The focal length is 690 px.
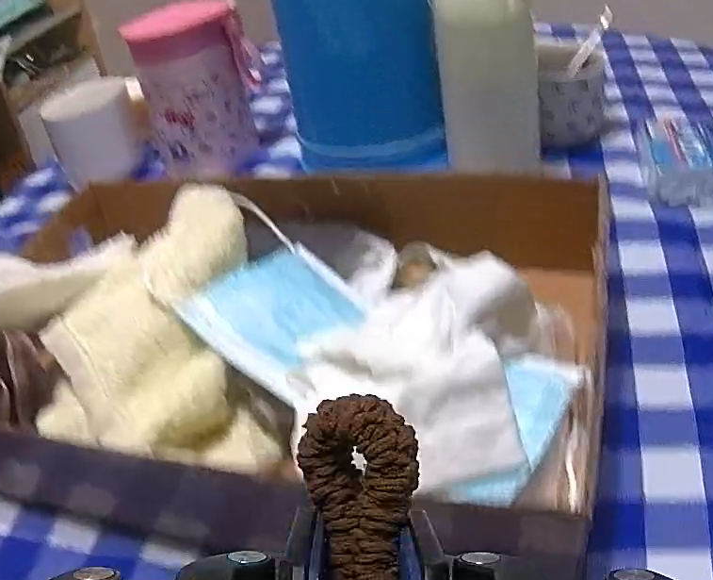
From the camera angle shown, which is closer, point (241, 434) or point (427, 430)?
point (427, 430)

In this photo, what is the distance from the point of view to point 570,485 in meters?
0.263

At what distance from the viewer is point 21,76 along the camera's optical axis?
1196 mm

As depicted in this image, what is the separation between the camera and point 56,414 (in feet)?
1.064

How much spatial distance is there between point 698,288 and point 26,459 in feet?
1.205

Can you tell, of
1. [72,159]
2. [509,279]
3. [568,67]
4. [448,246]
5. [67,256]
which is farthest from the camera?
[72,159]

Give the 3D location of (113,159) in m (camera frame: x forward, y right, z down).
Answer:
(0.589, -0.213, -0.117)

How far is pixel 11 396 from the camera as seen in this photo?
32.4 centimetres

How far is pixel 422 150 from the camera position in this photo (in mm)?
520

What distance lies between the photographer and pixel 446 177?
0.384 meters

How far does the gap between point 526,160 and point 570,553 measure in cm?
32.6

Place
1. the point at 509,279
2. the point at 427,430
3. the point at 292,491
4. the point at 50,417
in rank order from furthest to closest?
the point at 50,417 → the point at 509,279 → the point at 427,430 → the point at 292,491

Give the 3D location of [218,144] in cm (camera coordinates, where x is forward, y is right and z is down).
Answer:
(56.7, -11.3, -12.1)

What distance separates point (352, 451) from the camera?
0.136m

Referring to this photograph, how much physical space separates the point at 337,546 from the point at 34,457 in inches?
8.57

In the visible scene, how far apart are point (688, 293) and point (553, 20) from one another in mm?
899

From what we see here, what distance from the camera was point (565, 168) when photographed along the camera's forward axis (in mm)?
503

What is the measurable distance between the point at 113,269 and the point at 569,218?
0.253 metres

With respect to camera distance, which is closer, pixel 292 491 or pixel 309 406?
pixel 292 491

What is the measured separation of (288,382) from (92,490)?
100mm

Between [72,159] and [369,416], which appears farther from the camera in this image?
[72,159]

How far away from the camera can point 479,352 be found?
0.913ft

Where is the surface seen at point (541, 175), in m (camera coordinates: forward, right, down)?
(0.366, 0.099, -0.062)
